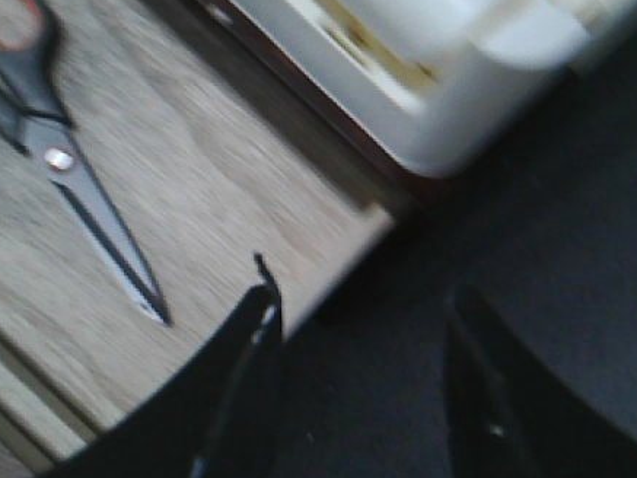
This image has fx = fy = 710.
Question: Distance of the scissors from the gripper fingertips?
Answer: Approx. 9.0in.

